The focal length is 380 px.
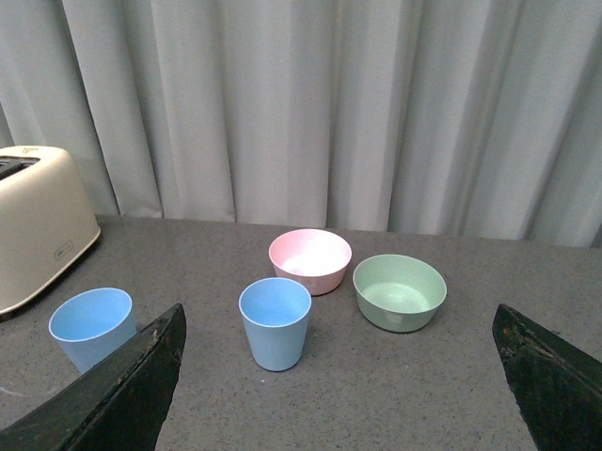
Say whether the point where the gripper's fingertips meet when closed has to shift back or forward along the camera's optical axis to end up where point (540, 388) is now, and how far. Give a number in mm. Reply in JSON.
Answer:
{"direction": "back", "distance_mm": 18}

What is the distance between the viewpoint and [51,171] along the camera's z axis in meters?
0.53

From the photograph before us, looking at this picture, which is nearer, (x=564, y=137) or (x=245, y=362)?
(x=245, y=362)

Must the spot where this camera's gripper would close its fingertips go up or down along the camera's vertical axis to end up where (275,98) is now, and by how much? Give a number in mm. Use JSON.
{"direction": "up", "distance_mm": 227}

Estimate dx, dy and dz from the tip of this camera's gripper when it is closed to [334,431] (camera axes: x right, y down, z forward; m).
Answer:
(0.024, 0.172, 0.258)

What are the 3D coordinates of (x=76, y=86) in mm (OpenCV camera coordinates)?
(-363, -232, 599)

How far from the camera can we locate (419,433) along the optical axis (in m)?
0.36

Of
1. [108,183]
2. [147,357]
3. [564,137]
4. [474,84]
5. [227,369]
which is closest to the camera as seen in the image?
[147,357]

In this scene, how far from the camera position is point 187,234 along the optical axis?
26.29 inches

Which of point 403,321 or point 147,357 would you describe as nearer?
point 147,357

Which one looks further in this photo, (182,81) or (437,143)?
(437,143)

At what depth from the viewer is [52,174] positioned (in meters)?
0.53

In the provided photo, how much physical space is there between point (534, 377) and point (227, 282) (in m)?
0.50

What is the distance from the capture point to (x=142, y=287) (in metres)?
0.54

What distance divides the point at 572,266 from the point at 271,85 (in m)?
0.56

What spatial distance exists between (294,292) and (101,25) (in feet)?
1.53

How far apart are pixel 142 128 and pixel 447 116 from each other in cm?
50.2

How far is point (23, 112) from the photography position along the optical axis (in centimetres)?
62.5

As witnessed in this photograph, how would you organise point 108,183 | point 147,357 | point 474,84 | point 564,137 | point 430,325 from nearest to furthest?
1. point 147,357
2. point 430,325
3. point 474,84
4. point 564,137
5. point 108,183

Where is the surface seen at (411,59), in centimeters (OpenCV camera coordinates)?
(16.7, -25.8, 56.3)

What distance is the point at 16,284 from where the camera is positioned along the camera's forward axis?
479 mm

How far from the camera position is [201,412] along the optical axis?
374 millimetres

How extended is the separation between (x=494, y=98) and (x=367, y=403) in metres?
0.51

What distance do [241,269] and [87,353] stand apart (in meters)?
0.26

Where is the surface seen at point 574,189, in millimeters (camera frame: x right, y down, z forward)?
(469, -70, 637)

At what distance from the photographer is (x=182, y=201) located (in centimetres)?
69.5

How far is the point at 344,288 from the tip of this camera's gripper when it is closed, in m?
0.45
